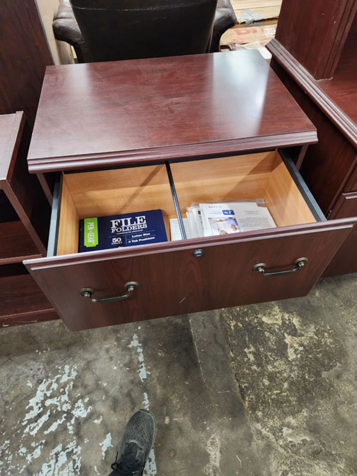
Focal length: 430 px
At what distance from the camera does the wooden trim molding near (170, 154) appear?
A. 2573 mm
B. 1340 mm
B. 1340 mm

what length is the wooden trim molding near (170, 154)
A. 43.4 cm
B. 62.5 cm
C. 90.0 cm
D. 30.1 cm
C. 90.0 cm

